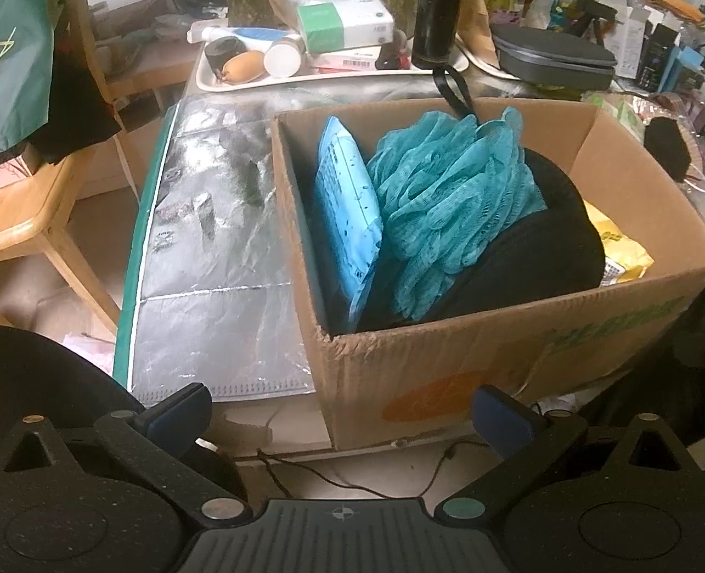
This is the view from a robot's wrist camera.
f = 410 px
Of the yellow wipes pack at (620,252) and the cardboard box at (511,346), the lower depth value goes to the cardboard box.
In the real scene, the point at (415,66) and the point at (531,42) are separated by 197 mm, point to point.
Of the wooden stool at (0,214) and the blue wipes pack at (349,214), the one with the larger depth is the wooden stool.
The point at (248,31) and the point at (366,323) differ in depth, and the closer of them is the point at (366,323).
Checking the black round cushion at (527,263) against the point at (336,95), the farther from the camera turns out to be the point at (336,95).
The distance from the camera to the point at (238,373) is 318 mm.
The camera is separated from the point at (415,66) by 581 mm.
The distance from the camera to the point at (531,42) is 512 mm.
